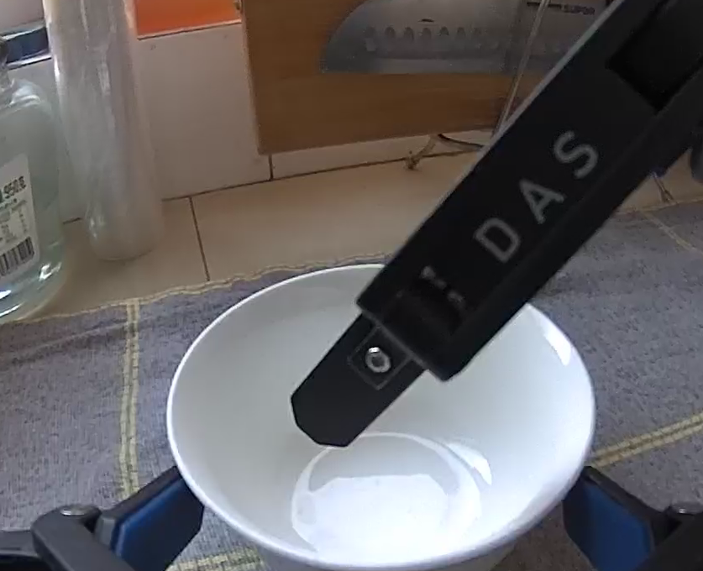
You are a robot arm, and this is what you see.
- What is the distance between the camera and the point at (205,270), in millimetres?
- 319 mm
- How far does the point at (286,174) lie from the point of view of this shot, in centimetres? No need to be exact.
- 41 cm
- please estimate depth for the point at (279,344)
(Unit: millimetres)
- 182 mm
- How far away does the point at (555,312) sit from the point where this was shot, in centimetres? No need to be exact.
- 27 cm
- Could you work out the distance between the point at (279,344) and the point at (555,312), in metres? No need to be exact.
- 0.14 m
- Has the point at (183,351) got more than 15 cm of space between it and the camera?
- yep
